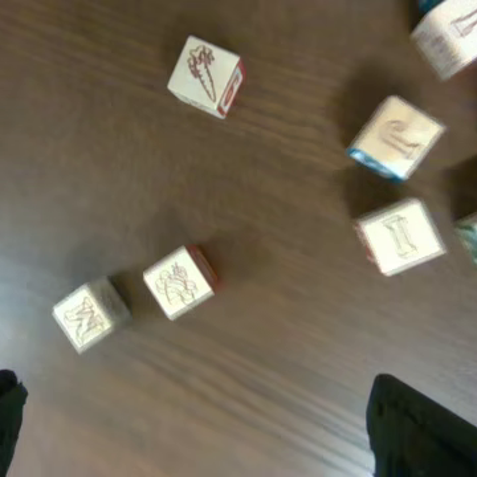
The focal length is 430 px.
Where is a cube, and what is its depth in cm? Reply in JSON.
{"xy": [210, 73], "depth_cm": 23.2}
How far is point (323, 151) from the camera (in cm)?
25.1
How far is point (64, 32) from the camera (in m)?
0.282
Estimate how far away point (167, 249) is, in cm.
27.5
